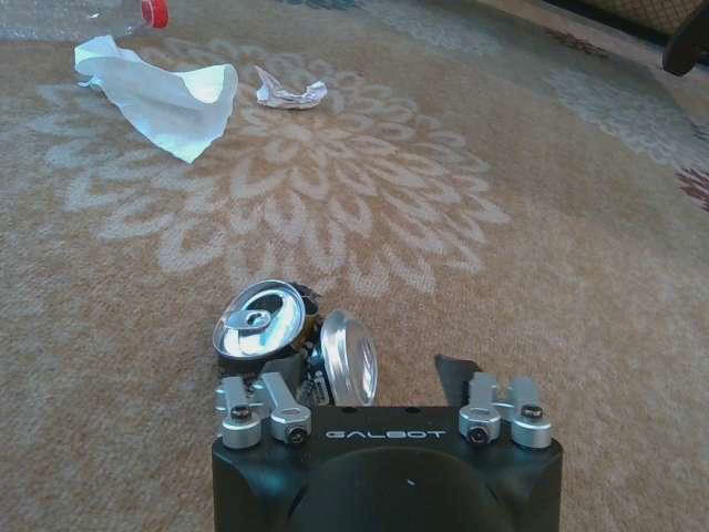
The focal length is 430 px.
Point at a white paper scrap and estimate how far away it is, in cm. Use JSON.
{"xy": [181, 110], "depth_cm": 37.6}
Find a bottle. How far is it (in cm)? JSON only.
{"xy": [28, 19], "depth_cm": 45.7}
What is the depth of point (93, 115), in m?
0.38
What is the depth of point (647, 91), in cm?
100.6
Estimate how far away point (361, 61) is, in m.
0.65
